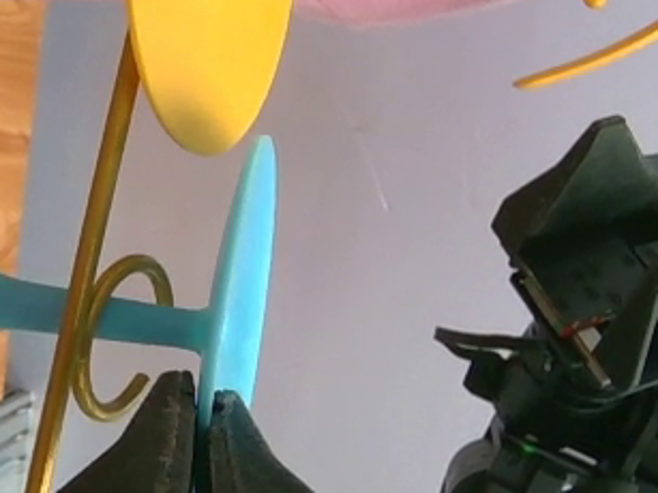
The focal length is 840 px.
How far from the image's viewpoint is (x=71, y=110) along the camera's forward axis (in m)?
0.79

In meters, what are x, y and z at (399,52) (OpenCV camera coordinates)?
(0.059, -0.168, 0.755)

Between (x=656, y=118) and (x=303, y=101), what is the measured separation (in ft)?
0.95

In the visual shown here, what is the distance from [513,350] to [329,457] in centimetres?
37.9

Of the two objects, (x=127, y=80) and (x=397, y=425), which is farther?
(x=397, y=425)

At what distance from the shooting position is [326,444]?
0.79 meters

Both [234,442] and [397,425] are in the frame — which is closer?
[234,442]

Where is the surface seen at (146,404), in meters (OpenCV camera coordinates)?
(-0.028, 0.024, 0.126)

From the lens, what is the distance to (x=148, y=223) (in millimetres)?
807

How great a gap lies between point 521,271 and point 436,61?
40.5cm

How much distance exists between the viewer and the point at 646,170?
36.9 cm

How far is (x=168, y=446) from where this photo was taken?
0.11 meters

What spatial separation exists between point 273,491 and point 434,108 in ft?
2.24

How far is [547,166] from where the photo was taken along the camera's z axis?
740 mm

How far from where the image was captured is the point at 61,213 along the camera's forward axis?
794mm

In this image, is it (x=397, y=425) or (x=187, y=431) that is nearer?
(x=187, y=431)

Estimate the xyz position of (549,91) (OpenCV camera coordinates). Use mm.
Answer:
(180, -128, 736)

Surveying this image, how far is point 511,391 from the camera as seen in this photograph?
454mm

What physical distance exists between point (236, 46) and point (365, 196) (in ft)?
1.91

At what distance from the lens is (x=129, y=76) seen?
165 mm

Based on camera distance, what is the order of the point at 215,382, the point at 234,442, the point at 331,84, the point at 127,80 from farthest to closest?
the point at 331,84 > the point at 127,80 > the point at 215,382 > the point at 234,442

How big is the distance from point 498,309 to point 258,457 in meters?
0.67

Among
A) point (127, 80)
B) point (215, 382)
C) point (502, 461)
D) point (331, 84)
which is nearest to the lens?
point (215, 382)
